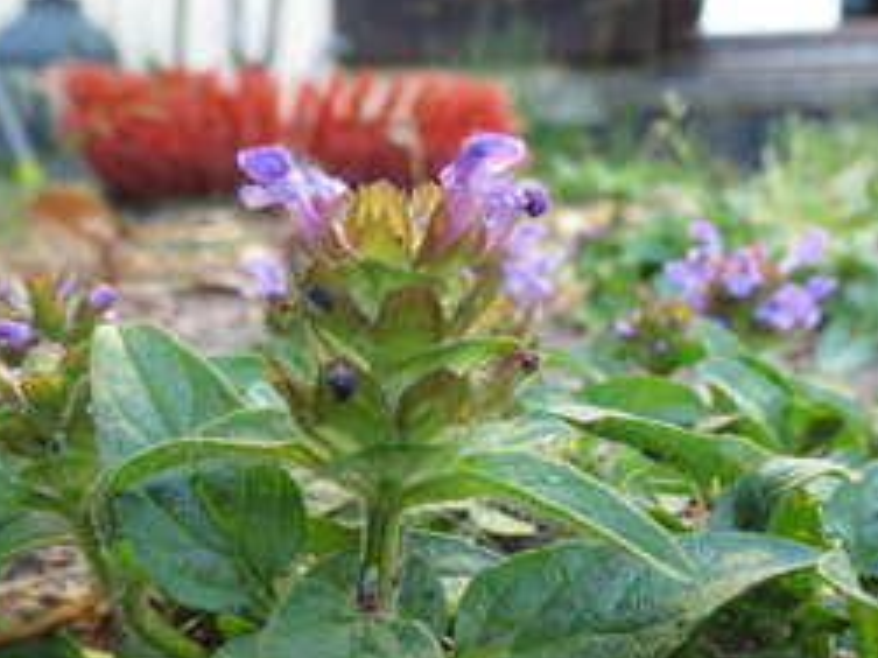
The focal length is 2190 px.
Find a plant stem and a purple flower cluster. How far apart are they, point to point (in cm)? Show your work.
Plant stem: pixel (383, 551), depth: about 23.0 cm
Purple flower cluster: pixel (456, 222), depth: about 22.0 cm
Offset across the image: about 3.4 cm
Depth offset = 23.0 - 22.0 = 1.0 cm
Distance = sqrt(offset across the image^2 + depth offset^2) = sqrt(3.4^2 + 1.0^2) = 3.5 cm
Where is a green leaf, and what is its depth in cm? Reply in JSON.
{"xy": [596, 617], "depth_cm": 22.9}
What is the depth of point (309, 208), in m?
0.224
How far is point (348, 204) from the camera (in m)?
0.223
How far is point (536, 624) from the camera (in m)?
0.230
